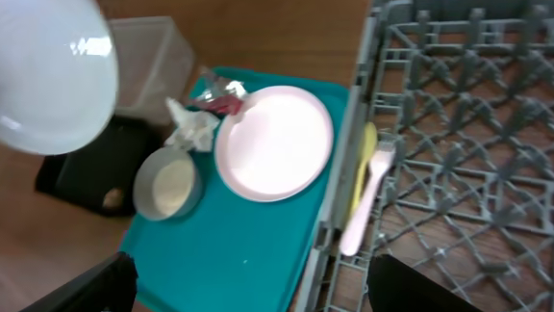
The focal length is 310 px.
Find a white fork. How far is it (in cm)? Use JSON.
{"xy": [381, 162], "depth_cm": 38.3}
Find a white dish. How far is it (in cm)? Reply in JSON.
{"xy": [274, 143], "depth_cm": 48.9}
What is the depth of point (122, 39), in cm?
67.2
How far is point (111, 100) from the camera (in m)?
0.275
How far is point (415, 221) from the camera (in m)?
0.367
